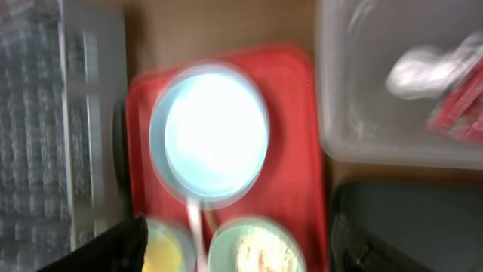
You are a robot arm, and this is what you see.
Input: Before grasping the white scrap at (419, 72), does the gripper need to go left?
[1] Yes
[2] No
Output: 2
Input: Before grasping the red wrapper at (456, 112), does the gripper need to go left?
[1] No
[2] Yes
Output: 1
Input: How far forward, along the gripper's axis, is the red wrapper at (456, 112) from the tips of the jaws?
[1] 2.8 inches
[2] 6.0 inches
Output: 2
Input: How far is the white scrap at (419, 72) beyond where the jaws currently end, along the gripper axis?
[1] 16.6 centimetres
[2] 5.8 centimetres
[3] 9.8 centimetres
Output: 1
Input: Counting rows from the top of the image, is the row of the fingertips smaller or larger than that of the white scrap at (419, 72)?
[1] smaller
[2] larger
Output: 2
